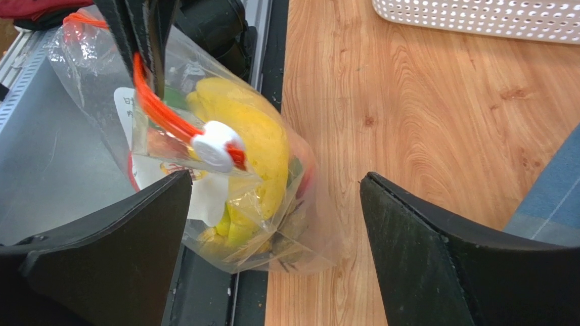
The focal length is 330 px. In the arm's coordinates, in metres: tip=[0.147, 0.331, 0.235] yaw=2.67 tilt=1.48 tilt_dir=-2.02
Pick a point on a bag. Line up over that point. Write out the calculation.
Bag: pixel (264, 226)
Where the gripper would land: (318, 279)
Offset right in the image ≈ -0.017 m
Offset up in the image ≈ -0.002 m
Image right, in the arm's axes = (cos(yaw), sin(yaw)) = (cos(2.67), sin(2.67)) = (-0.891, 0.454)
Image up, in the arm's axes = (-sin(yaw), cos(yaw)) = (-0.454, -0.891)
Move = offset right × image right + offset up × image up = -0.017 × (-0.891, 0.454) + (-0.002) × (-0.454, -0.891) = (0.016, -0.006) m
Goal = tip + move = (0.147, 0.331) + (0.016, -0.006) = (0.163, 0.325) m
Length of the move = √(0.016² + (-0.006)²) = 0.017 m
Lined up before moving (within 0.02 m)? 0.017 < 0.02, so yes
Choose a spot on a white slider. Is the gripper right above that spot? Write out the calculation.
White slider: pixel (210, 143)
Where the gripper would land: (318, 279)
Offset right in the image ≈ -0.016 m
Offset up in the image ≈ -0.002 m
Image right, in the arm's axes = (cos(yaw), sin(yaw)) = (cos(2.67), sin(2.67)) = (-0.891, 0.454)
Image up, in the arm's axes = (-sin(yaw), cos(yaw)) = (-0.454, -0.891)
Move = offset right × image right + offset up × image up = -0.016 × (-0.891, 0.454) + (-0.002) × (-0.454, -0.891) = (0.015, -0.005) m
Goal = tip + move = (0.147, 0.331) + (0.015, -0.005) = (0.162, 0.326) m
Length of the move = √(0.015² + (-0.005)²) = 0.016 m
Lined up (within 0.02 m)? 0.016 < 0.02, so yes
